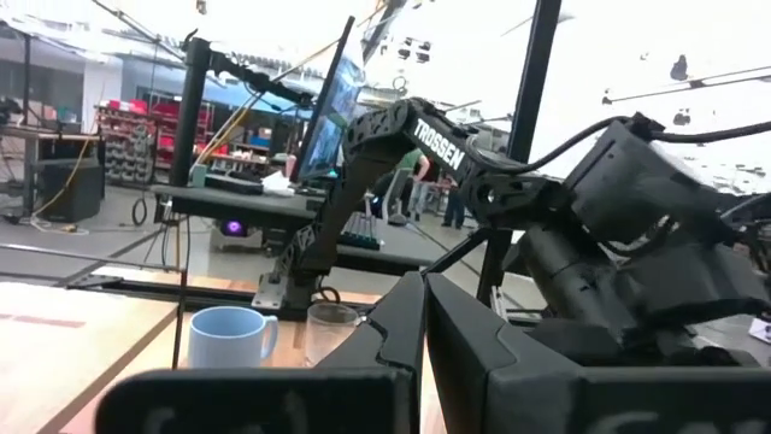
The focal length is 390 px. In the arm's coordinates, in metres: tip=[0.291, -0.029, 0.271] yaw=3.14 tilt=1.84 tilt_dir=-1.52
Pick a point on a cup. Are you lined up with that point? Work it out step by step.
Cup: pixel (234, 353)
Spot straight below the gripper: below the picture
Error right in the picture ≈ -0.156 m
Error up in the picture ≈ 0.313 m
Picture right, in the arm's axes = (cos(yaw), sin(yaw)) = (cos(3.14), sin(3.14)) = (-1.000, 0.002)
Picture up, in the arm's axes = (-sin(yaw), cos(yaw)) = (-0.002, -1.000)
Move = error right × picture right + error up × picture up = -0.156 × (-1.000, 0.002) + 0.313 × (-0.002, -1.000) = (0.155, -0.313) m
Goal = tip + move = (0.291, -0.029) + (0.155, -0.313) = (0.446, -0.342) m
Distance to move = √(0.155² + (-0.313)²) = 0.349 m
Lined up (within 0.02 m)? 0.349 ≥ 0.02, so no
